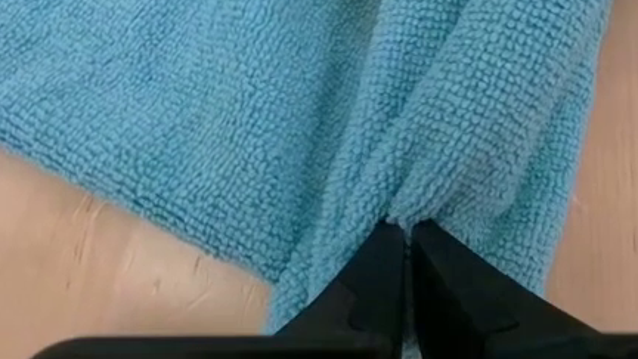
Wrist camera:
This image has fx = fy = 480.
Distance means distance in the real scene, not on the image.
Q: Measure the straight-line distance from pixel column 8, row 327 to pixel column 581, row 277.
A: 131 mm
Q: Can you tell if pixel column 430, row 253 is closer to the camera than pixel column 40, row 322?
A: Yes
Q: Estimate how far from the lens pixel column 71, row 169 is.
A: 111 mm
